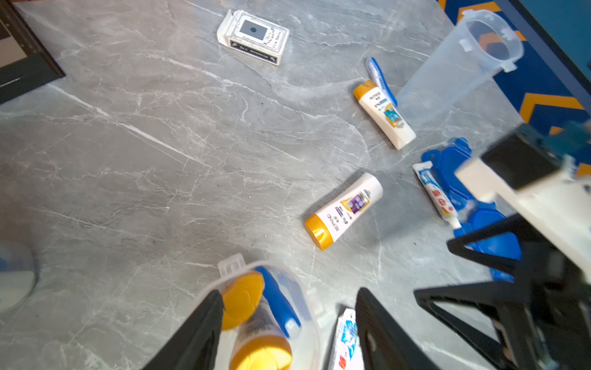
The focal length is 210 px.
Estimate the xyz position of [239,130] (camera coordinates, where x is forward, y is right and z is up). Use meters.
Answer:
(0.307, -0.083, 0.074)

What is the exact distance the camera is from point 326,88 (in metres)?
0.364

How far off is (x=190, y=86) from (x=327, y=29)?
11.07 inches

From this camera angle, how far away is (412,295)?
291mm

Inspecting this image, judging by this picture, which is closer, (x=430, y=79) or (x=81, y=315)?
(x=81, y=315)

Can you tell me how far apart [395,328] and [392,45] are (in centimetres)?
50.4

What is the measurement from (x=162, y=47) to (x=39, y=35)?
160 millimetres

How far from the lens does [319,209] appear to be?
0.918 ft

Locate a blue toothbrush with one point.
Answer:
(277, 298)

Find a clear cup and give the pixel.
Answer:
(309,309)

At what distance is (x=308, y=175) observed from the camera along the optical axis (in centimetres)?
30.9

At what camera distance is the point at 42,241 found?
0.729 feet

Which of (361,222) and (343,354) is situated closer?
(343,354)

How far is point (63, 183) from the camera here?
0.242 meters

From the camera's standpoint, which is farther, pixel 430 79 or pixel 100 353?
pixel 430 79

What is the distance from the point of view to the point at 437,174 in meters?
0.351

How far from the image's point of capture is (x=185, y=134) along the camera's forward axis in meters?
0.288

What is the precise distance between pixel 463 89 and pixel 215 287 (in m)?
0.373

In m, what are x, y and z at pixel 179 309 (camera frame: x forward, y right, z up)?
(0.231, -0.128, -0.128)
